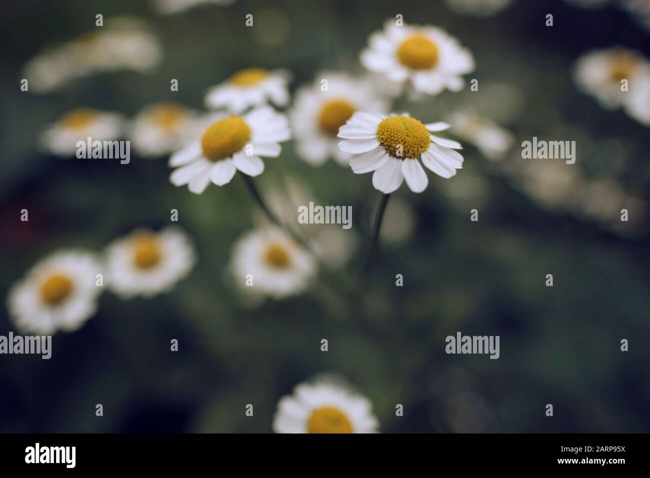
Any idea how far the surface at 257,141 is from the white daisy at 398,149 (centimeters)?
Somewhere around 2.5 cm.
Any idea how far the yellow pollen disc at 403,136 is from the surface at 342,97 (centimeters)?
Somewhere around 3.9 cm.
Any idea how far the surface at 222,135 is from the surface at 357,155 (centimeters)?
Somewhere around 2.5 cm.
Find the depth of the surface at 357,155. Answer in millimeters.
Depth: 95 mm.
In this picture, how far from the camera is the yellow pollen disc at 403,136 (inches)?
3.7 in or so.
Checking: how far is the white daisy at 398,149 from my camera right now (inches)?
Roughly 3.7 in from the viewpoint.
